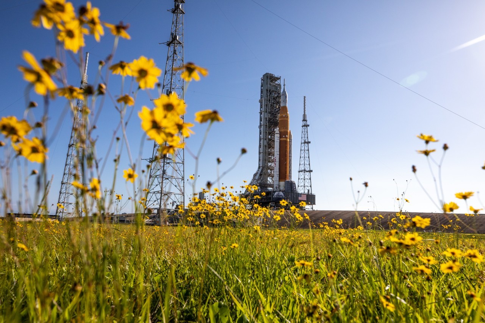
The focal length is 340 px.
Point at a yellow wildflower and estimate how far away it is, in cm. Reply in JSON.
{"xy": [36, 75], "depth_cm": 29.6}
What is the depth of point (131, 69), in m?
0.31
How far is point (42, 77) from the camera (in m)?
0.30
